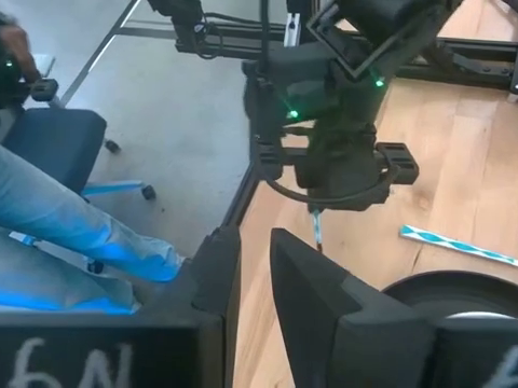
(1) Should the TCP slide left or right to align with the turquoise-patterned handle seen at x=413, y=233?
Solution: right
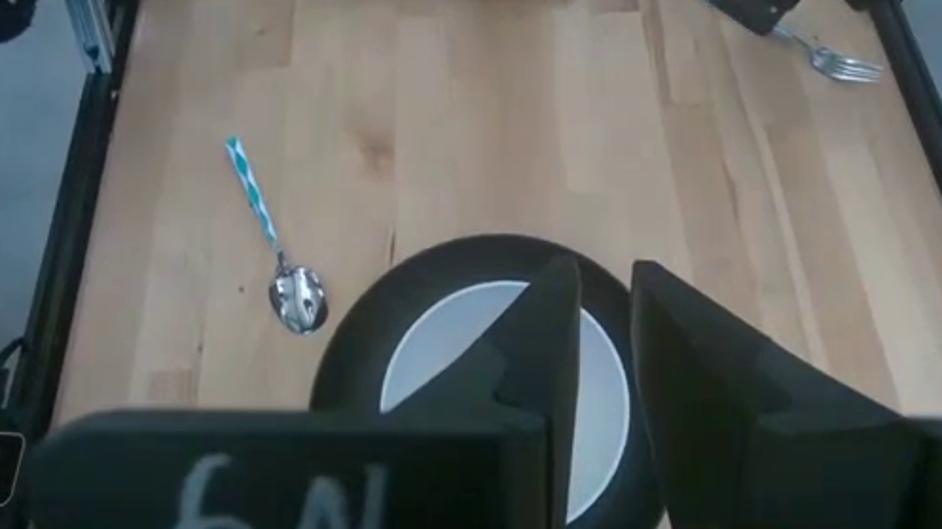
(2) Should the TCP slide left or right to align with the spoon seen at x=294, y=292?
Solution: left
